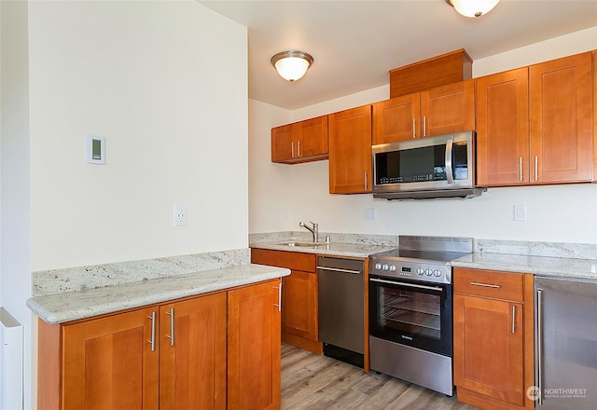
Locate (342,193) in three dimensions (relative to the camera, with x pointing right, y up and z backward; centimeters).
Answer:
(43, 11, -326)

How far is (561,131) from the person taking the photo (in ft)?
6.97

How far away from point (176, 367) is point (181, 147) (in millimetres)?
1152

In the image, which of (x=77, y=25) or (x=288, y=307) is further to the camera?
(x=288, y=307)

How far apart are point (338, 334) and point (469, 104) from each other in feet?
6.85

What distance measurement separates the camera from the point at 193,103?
2.00m

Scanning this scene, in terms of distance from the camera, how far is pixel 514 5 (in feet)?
6.62

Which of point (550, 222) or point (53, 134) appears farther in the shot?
point (550, 222)

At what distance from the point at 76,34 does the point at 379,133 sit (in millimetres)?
2216

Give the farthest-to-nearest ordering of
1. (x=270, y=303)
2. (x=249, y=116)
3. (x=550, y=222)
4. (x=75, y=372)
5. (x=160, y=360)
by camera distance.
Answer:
(x=249, y=116)
(x=550, y=222)
(x=270, y=303)
(x=160, y=360)
(x=75, y=372)

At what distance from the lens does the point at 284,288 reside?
322cm

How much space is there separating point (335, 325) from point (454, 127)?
6.11 feet

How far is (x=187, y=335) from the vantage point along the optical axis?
1564 millimetres

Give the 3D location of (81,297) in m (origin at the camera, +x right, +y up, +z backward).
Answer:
(-0.91, -0.39, -1.41)

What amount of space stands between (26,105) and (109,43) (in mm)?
485

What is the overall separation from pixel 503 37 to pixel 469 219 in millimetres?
1372

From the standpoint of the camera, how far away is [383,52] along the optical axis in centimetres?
264

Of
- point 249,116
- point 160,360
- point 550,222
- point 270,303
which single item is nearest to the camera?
point 160,360

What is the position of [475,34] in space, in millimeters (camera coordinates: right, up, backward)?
(1247, 1201, -2371)

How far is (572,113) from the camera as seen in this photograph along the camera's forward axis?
2.09 m

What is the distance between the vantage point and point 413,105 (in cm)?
272

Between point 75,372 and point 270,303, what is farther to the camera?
point 270,303

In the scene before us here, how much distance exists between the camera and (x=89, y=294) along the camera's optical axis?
1.45 metres
